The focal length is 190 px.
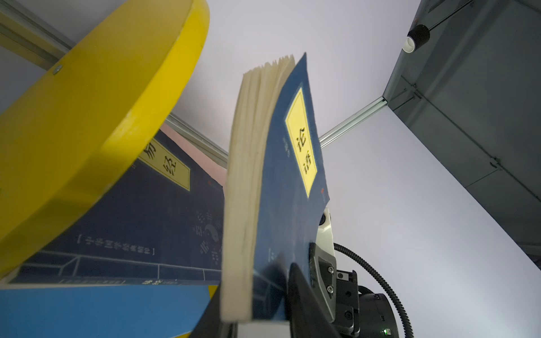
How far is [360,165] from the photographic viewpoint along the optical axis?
27.08 inches

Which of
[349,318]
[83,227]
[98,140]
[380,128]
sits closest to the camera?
[98,140]

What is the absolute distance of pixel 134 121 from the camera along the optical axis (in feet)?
0.233

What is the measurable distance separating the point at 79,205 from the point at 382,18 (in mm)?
546

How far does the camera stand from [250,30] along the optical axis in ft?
0.959

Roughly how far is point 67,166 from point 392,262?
75.4 centimetres

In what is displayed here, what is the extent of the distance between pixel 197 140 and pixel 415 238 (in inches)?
26.98

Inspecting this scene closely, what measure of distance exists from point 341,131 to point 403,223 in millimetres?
350

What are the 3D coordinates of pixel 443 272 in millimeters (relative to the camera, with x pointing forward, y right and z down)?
(547, 514, 286)

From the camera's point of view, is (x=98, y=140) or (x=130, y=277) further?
(x=130, y=277)

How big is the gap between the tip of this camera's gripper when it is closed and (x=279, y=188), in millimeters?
43

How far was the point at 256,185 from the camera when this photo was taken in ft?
0.224

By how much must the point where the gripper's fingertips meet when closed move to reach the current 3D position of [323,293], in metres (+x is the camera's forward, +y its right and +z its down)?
(0.098, 0.060, 0.069)

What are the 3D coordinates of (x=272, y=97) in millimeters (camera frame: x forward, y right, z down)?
(76, 3, -26)

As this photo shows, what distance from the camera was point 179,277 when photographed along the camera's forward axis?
0.489 ft

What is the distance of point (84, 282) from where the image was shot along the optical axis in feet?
0.322

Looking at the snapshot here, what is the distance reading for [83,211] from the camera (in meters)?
0.074

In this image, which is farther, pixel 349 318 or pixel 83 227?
pixel 349 318

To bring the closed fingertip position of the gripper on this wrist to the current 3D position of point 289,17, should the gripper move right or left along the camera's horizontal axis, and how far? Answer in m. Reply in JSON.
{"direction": "right", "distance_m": 0.039}

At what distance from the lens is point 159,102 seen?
76 millimetres

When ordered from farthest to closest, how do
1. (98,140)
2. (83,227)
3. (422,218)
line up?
(422,218) > (83,227) > (98,140)

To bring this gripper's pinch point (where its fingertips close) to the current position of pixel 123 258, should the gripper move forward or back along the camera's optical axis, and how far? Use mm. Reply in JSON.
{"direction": "forward", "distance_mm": 23}

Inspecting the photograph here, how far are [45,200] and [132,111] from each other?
0.137ft

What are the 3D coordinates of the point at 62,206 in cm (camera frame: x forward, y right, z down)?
(6.9, -7.4, 1.3)

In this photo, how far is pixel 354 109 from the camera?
2.238 ft

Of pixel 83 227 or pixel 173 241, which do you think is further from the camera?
pixel 173 241

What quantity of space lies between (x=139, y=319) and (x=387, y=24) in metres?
0.762
